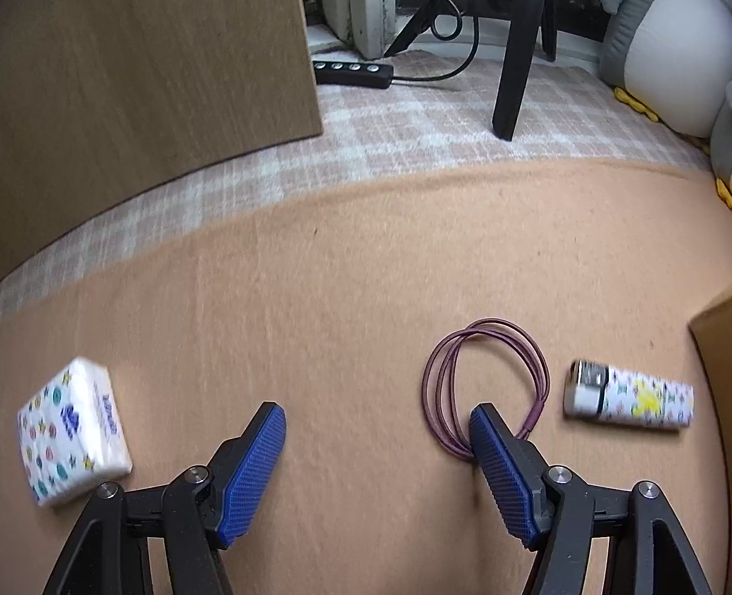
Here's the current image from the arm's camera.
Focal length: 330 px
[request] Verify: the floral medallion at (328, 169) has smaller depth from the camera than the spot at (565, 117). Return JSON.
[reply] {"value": null}
[request] What distance separates the black chair leg at (518, 59) from the camera (inches)? Return JSON.
[reply] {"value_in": 6.3}
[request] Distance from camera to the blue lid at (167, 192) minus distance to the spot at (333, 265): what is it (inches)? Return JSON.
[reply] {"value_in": null}
[request] How far is the power strip at (353, 72) from where the picture was taken (inches)? Return JSON.
[reply] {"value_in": 8.7}
[request] Check whether the camera can see a white patterned tube-shaped pack. Return JSON.
[reply] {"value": true}
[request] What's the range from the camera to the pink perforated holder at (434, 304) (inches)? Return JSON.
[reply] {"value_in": null}
